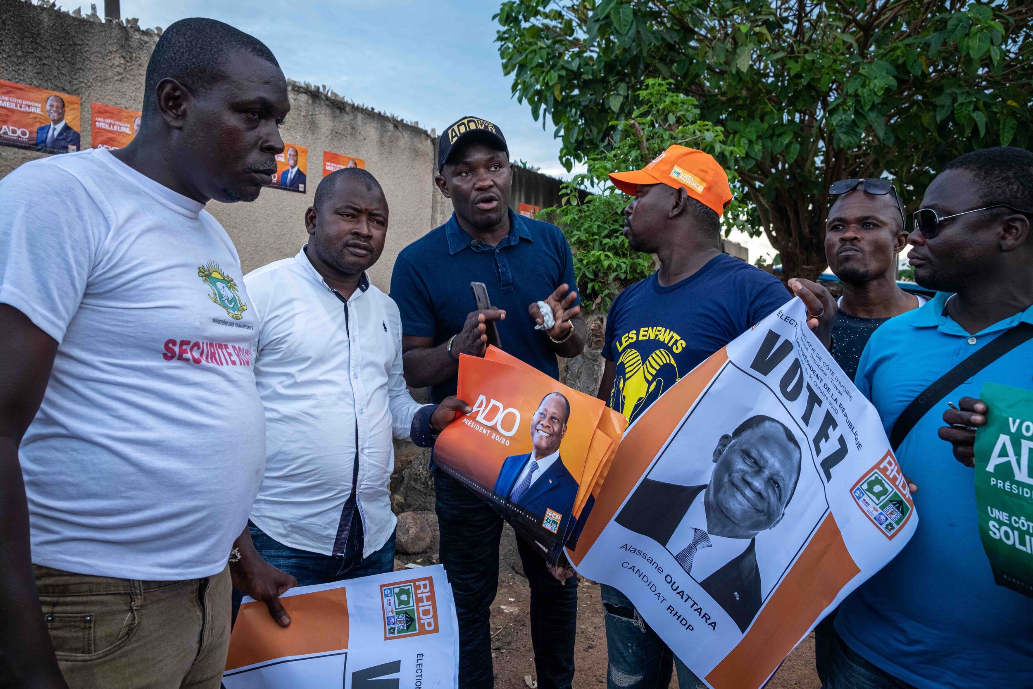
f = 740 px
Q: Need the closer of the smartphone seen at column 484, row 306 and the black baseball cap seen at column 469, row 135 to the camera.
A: Of the two, the smartphone seen at column 484, row 306 and the black baseball cap seen at column 469, row 135, the one nearest the camera is the smartphone.
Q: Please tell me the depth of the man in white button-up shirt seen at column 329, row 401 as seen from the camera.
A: The man in white button-up shirt seen at column 329, row 401 sits 1.51 m from the camera.
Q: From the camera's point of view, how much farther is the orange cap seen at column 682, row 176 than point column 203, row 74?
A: In this image, the orange cap seen at column 682, row 176 is behind point column 203, row 74 by roughly 0.57 m.
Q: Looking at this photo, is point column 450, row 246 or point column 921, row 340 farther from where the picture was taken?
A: Of point column 450, row 246 and point column 921, row 340, the one with the larger depth is point column 450, row 246.
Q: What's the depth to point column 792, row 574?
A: The image puts point column 792, row 574 at a depth of 1.15 m.
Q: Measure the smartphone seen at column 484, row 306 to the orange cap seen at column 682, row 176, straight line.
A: The smartphone seen at column 484, row 306 and the orange cap seen at column 682, row 176 sit about 0.54 m from each other.
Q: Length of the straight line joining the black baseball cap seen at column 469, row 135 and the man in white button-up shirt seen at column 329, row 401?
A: In the real scene, the black baseball cap seen at column 469, row 135 and the man in white button-up shirt seen at column 329, row 401 are separated by 0.71 m, point to point.
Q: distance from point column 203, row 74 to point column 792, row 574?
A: Going straight from point column 203, row 74 to point column 792, row 574 covers 1.16 m.
